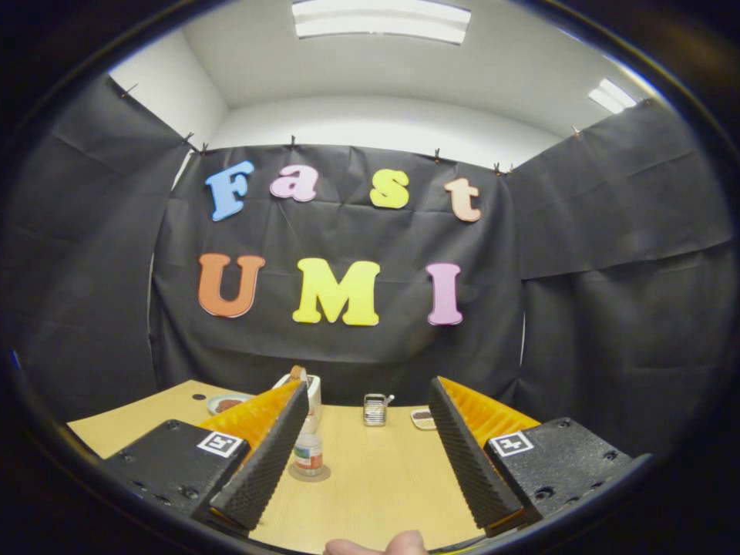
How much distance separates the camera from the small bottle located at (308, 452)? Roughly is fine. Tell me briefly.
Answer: The camera sees the small bottle located at (308, 452) at a depth of 399 mm.
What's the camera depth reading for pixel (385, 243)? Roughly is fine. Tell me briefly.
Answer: The z-distance from the camera to pixel (385, 243) is 1116 mm.
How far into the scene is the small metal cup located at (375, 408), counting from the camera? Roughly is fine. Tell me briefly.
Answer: The range from the camera to the small metal cup located at (375, 408) is 686 mm.
